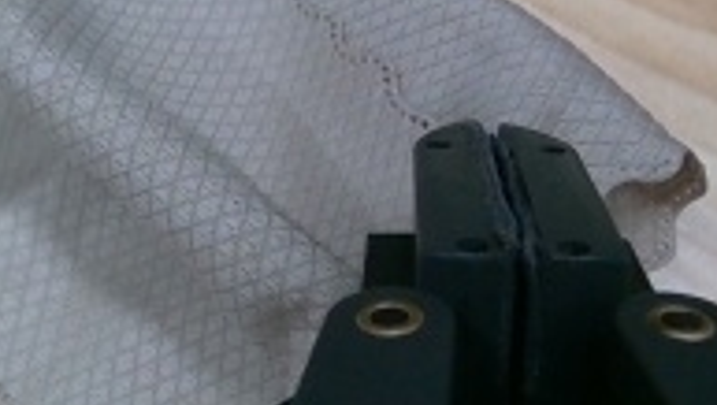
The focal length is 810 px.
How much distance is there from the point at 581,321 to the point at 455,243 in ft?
0.046

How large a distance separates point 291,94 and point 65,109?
3.2 centimetres

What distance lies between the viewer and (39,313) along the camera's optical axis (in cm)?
10.8

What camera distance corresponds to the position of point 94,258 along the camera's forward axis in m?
0.110

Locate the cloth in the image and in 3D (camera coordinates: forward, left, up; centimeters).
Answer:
(9, 94), at (11.9, 5.0, 1.6)

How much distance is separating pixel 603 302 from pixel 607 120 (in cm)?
4.7

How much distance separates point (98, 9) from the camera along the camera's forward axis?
4.99 inches

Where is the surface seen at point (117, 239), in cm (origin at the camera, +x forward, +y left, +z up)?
(11.1, 3.2, -0.5)

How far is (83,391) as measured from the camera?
0.103m

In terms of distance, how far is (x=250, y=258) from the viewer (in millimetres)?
105

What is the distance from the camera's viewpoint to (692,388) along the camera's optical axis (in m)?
0.061

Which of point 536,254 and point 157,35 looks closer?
point 536,254

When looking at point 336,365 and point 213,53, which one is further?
point 213,53

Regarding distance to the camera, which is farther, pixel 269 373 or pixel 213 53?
pixel 213 53

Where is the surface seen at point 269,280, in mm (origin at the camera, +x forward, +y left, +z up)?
(105, 11, -10)

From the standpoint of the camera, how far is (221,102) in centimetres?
12.2

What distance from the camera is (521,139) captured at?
0.097 metres
